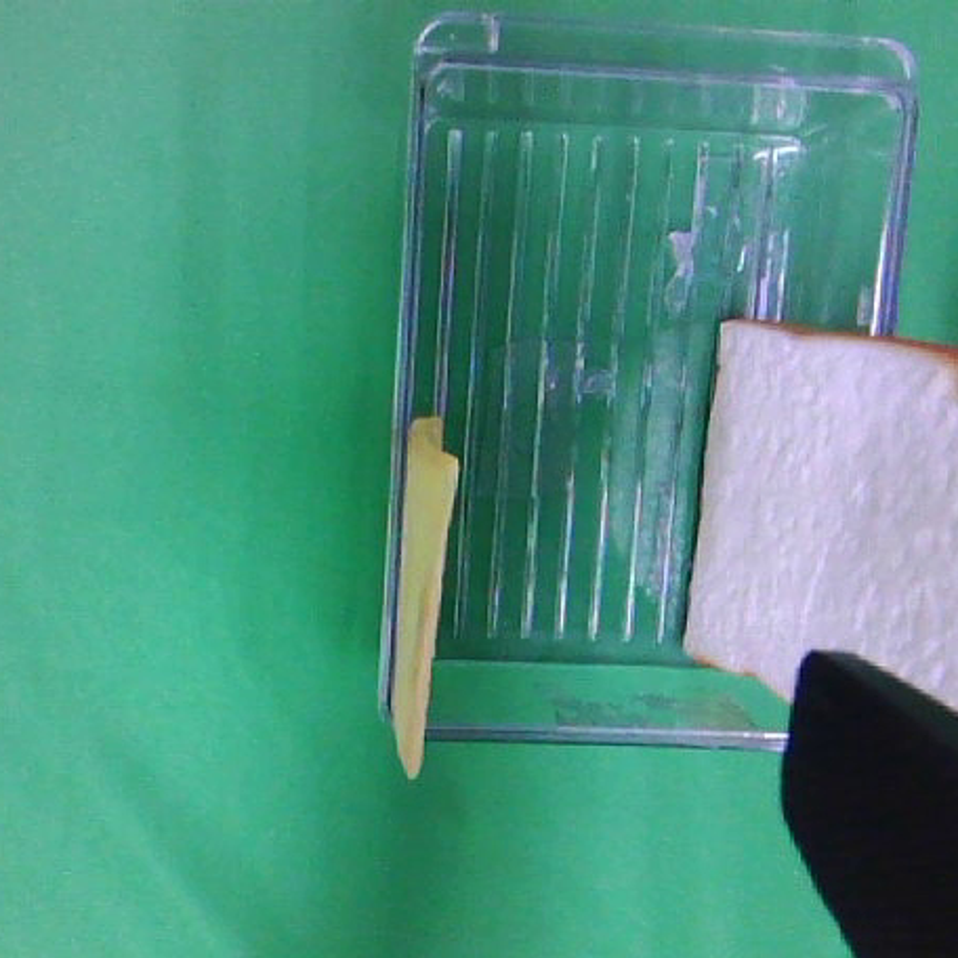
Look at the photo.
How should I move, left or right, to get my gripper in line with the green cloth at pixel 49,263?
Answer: left
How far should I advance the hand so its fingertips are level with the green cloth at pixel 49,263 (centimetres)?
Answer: 21.4 centimetres
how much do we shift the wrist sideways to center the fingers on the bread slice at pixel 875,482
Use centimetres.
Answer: right 12.4 centimetres
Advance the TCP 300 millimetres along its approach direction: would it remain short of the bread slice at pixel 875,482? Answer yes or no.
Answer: no
